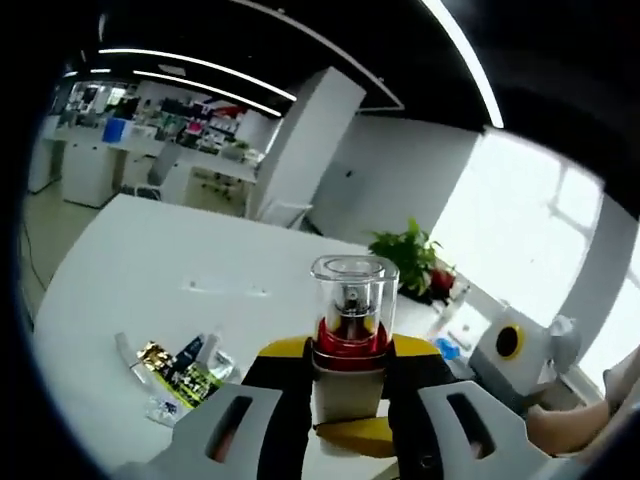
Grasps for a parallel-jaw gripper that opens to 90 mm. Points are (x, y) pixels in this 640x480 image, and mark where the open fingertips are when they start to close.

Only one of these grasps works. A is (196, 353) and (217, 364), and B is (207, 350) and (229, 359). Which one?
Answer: A

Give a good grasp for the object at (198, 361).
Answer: [[199, 347], [219, 358]]

